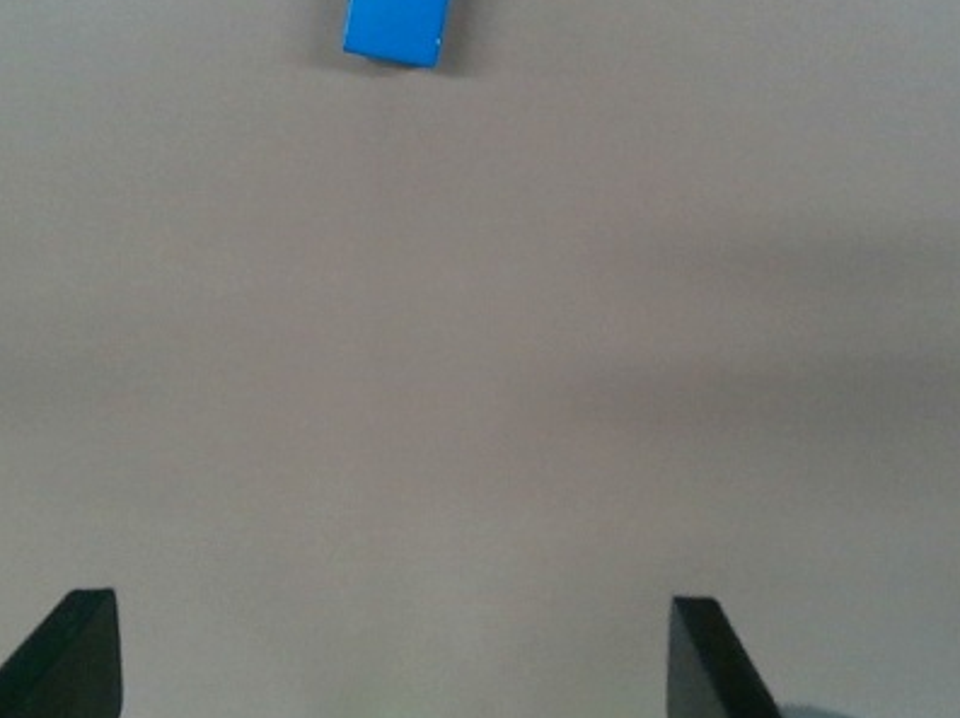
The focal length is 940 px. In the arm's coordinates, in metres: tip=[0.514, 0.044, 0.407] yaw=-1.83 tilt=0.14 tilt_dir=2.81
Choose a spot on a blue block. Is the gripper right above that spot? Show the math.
Blue block: at (400, 13)
Where the gripper would land: (446, 206)
Error right in the picture ≈ -0.021 m
Error up in the picture ≈ 0.112 m
Picture right, in the arm's axes = (cos(yaw), sin(yaw)) = (cos(-1.83), sin(-1.83)) = (-0.256, -0.967)
Picture up, in the arm's axes = (-sin(yaw), cos(yaw)) = (0.967, -0.256)
Move = error right * picture right + error up * picture up = -0.021 * (-0.256, -0.967) + 0.112 * (0.967, -0.256) = (0.114, -0.008) m
Target = tip + move = (0.514, 0.044) + (0.114, -0.008) = (0.628, 0.036) m
Distance to move = sqrt(0.114^2 + (-0.008)^2) = 0.114 m
Lined up (within 0.02 m)? 0.114 >= 0.02, so no
